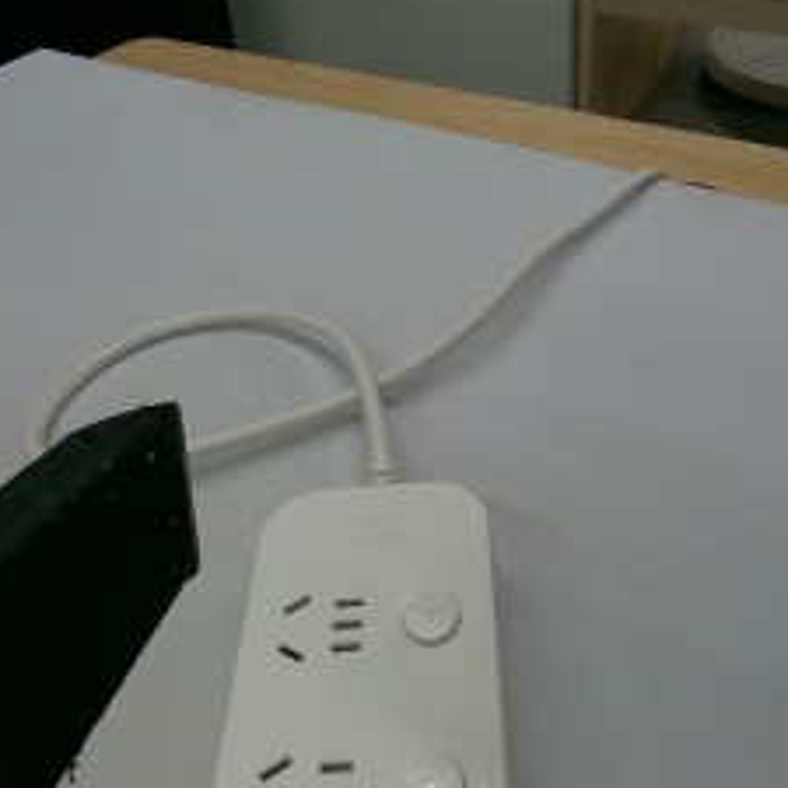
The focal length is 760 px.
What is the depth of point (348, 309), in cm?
34.3
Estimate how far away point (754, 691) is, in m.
0.209
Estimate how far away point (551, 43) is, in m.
1.368
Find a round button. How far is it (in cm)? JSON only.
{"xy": [432, 614], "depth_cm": 19.6}
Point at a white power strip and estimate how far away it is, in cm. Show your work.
Pixel: (365, 702)
Opposite edges: (243, 635), (495, 635)
Apparent span = 495 - 243 = 252 px
Real span ≈ 6.6 cm
Distance = focal length · real span / apparent span = 760 · 6.6 / 252 = 19.9 cm
